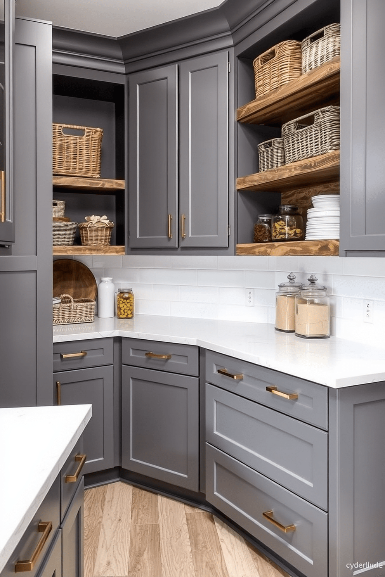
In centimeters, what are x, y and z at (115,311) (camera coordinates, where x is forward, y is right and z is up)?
(331, -52, -16)

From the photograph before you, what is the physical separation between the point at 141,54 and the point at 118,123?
1.68 ft

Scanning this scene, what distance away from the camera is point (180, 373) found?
8.29ft

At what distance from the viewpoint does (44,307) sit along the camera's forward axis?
2211 millimetres

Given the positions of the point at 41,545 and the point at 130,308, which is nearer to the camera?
the point at 41,545

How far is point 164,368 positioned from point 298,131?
4.48 feet

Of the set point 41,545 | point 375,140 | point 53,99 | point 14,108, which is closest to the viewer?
point 41,545

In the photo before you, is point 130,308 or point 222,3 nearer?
point 222,3

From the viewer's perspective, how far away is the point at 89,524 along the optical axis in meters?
2.38

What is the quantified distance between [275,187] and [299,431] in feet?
4.28

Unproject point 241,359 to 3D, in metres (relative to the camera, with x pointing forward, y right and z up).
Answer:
(2.14, 0.22, -0.31)

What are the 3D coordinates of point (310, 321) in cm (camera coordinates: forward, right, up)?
(237, 58, -16)

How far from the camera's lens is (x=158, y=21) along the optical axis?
103 inches

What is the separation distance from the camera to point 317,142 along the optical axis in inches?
82.5

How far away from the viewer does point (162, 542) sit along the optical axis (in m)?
2.24

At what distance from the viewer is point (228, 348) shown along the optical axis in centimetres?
221

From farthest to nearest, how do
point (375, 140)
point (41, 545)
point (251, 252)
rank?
1. point (251, 252)
2. point (375, 140)
3. point (41, 545)

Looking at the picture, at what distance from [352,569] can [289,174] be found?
162cm

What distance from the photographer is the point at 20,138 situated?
7.02 feet

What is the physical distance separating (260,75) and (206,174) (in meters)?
0.56

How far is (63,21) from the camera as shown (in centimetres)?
261

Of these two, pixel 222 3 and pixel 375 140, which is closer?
pixel 375 140

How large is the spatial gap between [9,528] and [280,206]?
6.53ft
